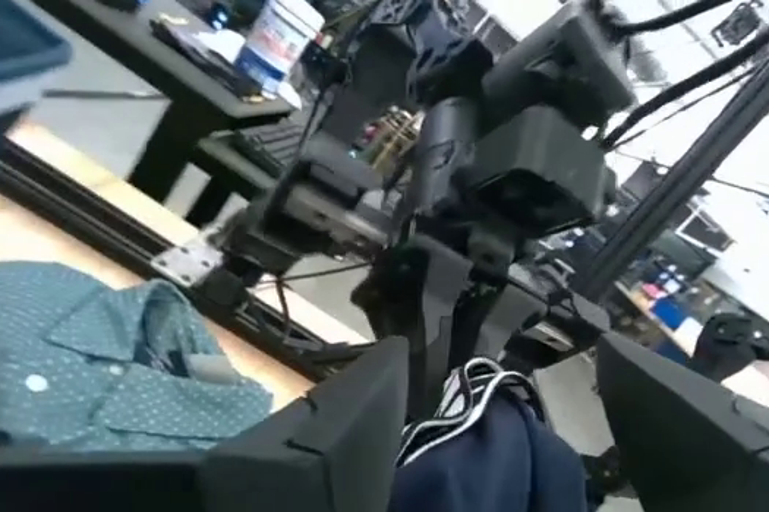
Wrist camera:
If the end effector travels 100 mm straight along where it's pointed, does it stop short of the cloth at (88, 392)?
Yes
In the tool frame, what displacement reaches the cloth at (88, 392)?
It's 279 mm left, 148 mm down and 195 mm forward in the gripper's frame.
